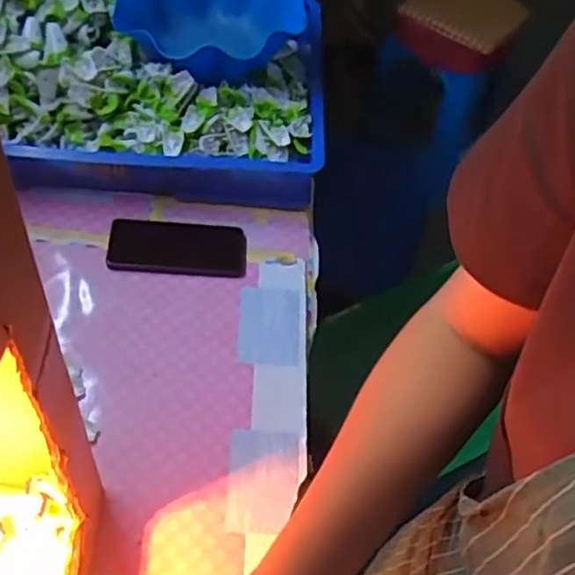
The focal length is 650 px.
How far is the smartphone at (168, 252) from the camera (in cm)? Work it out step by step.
Edges: (107, 243), (247, 253)
Physical span across the view ≈ 17.0 cm
Span in pixels = √((247 - 107)² + (253 - 243)²) = 140 px
Depth = focal length × physical span / span in pixels = 650 × 17.0 / 140 = 78.9 cm
